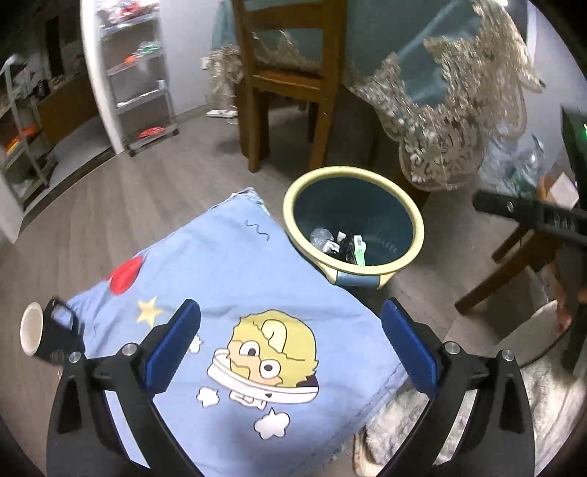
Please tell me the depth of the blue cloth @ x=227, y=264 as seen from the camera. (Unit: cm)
34.2 cm
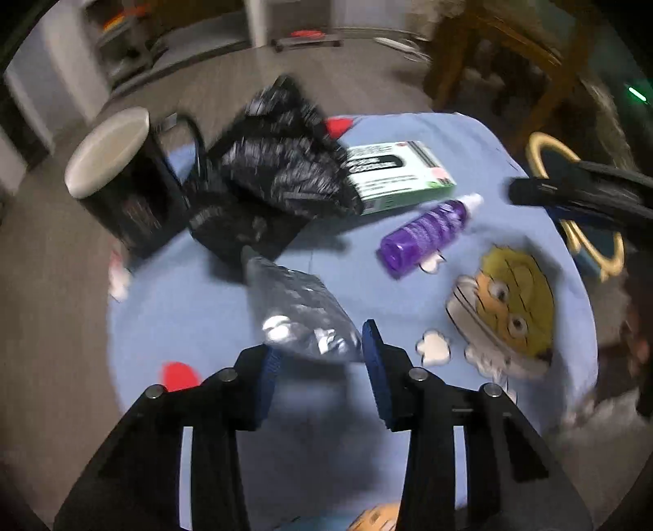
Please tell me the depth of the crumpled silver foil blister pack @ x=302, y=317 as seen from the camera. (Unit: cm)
11.3 cm
